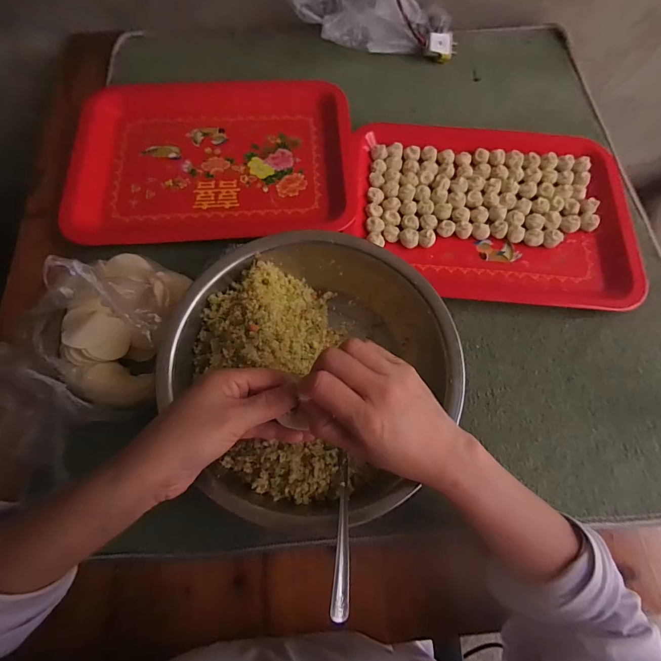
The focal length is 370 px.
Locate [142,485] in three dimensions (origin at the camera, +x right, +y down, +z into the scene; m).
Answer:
(-0.116, 0.096, 0.225)

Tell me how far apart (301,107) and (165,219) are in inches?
10.37

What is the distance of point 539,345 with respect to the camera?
434 millimetres

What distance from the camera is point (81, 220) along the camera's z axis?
0.454 meters

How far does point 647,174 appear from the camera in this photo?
1011mm

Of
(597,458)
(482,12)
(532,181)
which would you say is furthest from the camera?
(482,12)

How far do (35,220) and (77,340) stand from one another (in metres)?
0.213

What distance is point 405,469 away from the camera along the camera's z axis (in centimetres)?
25.9

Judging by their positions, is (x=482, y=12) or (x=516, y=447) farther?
(x=482, y=12)

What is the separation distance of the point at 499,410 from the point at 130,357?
1.364ft

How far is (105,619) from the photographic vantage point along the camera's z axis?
337 mm

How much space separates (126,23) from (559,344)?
793 millimetres

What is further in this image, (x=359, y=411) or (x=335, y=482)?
(x=335, y=482)

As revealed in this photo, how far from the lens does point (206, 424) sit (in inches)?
9.46

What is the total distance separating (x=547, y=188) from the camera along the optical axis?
49.5cm

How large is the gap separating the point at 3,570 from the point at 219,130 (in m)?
0.539

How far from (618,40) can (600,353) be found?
2.124ft

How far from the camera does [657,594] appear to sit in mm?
353

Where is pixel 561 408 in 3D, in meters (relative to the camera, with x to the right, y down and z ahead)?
(0.257, 0.087, 0.408)

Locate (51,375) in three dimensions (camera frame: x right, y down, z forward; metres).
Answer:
(-0.280, 0.045, 0.367)

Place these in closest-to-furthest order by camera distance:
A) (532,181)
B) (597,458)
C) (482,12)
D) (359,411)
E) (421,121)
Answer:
(359,411)
(597,458)
(532,181)
(421,121)
(482,12)

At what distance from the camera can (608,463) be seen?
0.388 meters

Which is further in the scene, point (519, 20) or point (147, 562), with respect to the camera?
point (519, 20)
